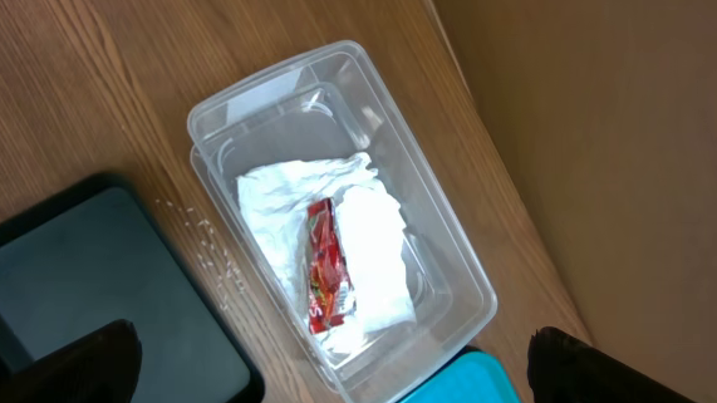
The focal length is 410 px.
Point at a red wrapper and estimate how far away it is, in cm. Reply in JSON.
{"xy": [330, 290], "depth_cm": 41.2}
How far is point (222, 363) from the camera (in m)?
0.42
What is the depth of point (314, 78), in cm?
44.6
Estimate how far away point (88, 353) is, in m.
0.08
